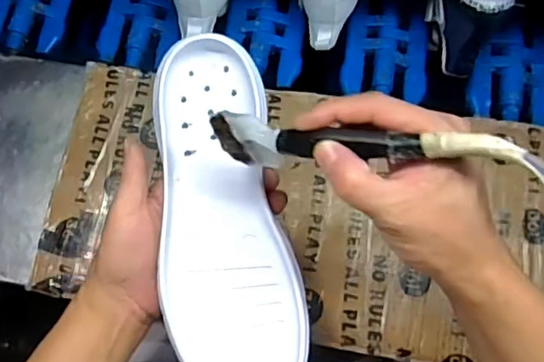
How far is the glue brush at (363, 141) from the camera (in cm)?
32.7
